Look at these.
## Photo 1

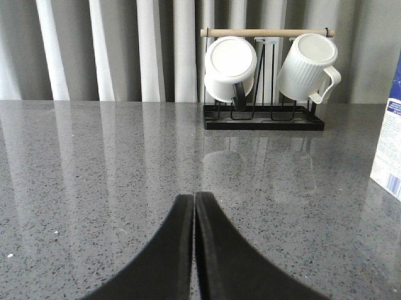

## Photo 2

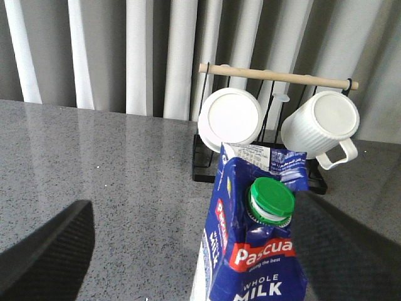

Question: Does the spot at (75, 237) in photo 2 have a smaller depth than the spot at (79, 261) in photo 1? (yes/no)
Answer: Yes

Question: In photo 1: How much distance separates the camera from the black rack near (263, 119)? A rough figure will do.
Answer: 613 mm

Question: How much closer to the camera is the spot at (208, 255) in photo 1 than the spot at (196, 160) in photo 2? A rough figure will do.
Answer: 470 mm

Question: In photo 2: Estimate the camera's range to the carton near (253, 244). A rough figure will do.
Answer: 189 mm

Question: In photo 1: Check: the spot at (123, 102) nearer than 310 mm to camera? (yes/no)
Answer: No

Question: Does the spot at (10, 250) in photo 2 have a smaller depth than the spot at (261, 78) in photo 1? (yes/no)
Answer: Yes

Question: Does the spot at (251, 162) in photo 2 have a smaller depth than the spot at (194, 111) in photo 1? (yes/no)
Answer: Yes

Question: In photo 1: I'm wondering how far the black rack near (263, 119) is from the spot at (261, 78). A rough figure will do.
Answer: 130 mm

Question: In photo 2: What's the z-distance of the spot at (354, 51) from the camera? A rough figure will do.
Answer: 580 mm

